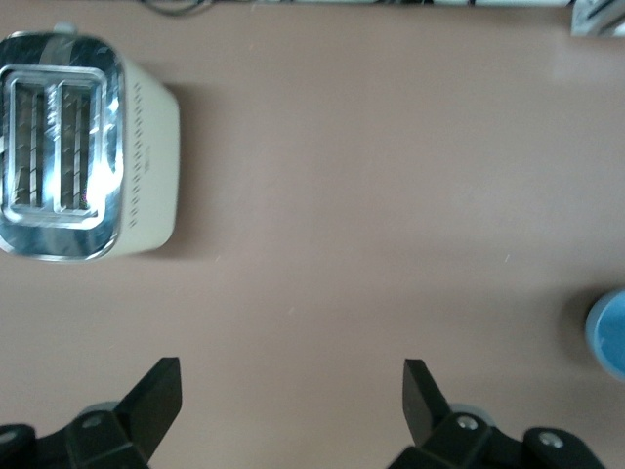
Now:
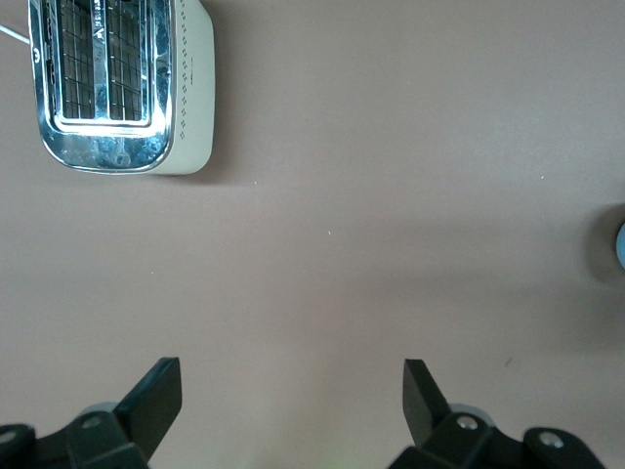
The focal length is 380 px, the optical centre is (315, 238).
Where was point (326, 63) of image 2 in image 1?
[289, 143]
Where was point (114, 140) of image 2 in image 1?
[62, 230]
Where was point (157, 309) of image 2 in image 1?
[115, 384]
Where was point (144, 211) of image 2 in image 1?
[106, 284]
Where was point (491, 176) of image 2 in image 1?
[455, 255]
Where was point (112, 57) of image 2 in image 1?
[67, 149]
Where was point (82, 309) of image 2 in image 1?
[37, 383]
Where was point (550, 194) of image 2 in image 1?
[516, 274]
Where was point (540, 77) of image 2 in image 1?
[500, 160]
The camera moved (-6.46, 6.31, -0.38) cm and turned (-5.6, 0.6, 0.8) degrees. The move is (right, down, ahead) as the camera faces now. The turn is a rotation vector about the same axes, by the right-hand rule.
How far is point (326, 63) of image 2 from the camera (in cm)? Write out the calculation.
Same point in image 1: (289, 143)
Lens distortion: small
With the camera's turn undone = (289, 143) rotated by (5.6, -0.6, -0.8) degrees = (283, 103)
Parallax in x = 283 - 326 = -43 px
Pixels from centre = 283 - 315 = -32 px
Depth = (focal length * move right - pixels from centre * move ahead) / parallax = (380 * (-6.46) - (-32) * (-0.38)) / (-43) = (-2454.8 - 12.16) / (-43) = -2466.96 / (-43) = 57.4 cm
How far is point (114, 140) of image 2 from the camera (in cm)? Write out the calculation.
Same point in image 1: (62, 230)
Lens distortion: small
With the camera's turn undone = (62, 230) rotated by (5.6, -0.6, -0.8) degrees = (54, 196)
Parallax in x = 54 - 114 = -60 px
Pixels from centre = 54 - 315 = -261 px
Depth = (focal length * move right - pixels from centre * move ahead) / parallax = (380 * (-6.46) - (-261) * (-0.38)) / (-60) = (-2454.8 - 99.18) / (-60) = -2553.98 / (-60) = 42.6 cm
